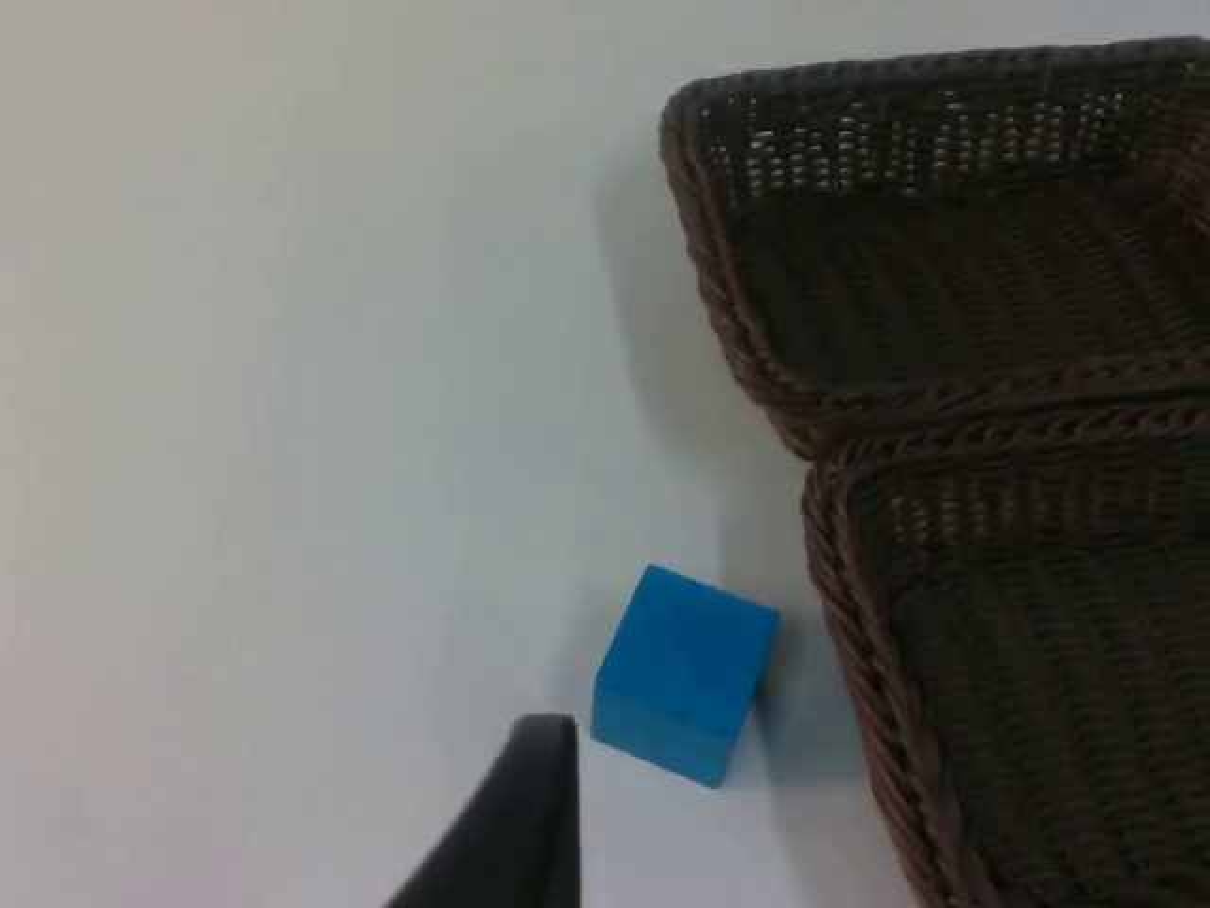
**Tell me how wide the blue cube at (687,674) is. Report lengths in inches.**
approx. 2.0 inches

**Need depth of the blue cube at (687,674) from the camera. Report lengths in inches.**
approx. 14.9 inches

